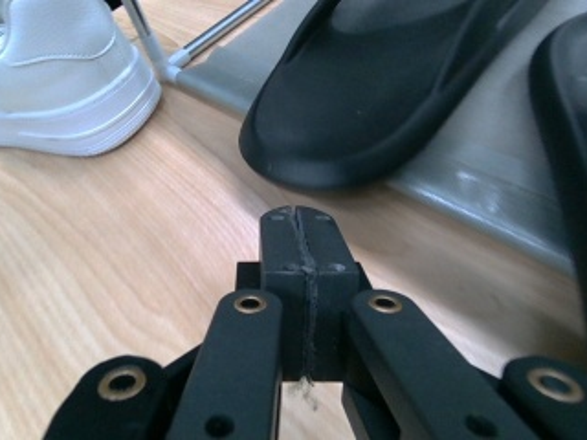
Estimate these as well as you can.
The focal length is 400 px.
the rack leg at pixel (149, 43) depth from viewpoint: 271 mm.
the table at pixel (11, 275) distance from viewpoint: 210 mm.
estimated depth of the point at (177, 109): 271 mm.
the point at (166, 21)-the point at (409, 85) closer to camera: The point at (409, 85).
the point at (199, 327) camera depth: 175 mm.
